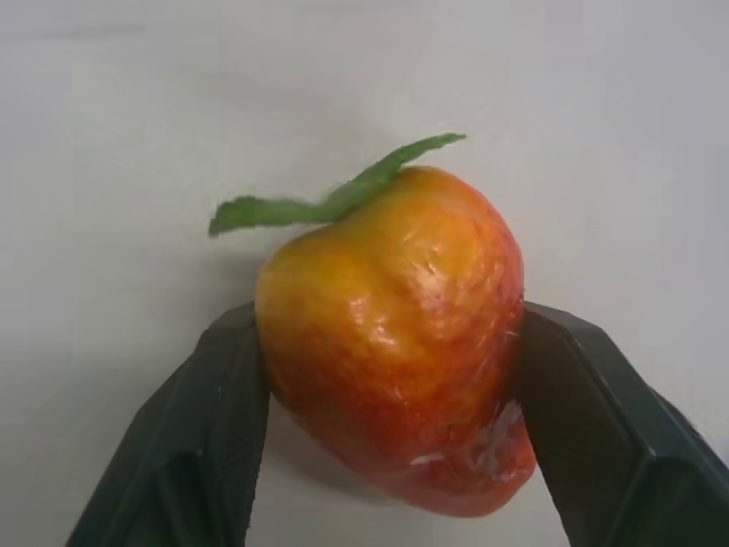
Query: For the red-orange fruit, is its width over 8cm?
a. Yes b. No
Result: b
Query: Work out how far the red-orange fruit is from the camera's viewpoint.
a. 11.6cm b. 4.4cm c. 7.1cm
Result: c
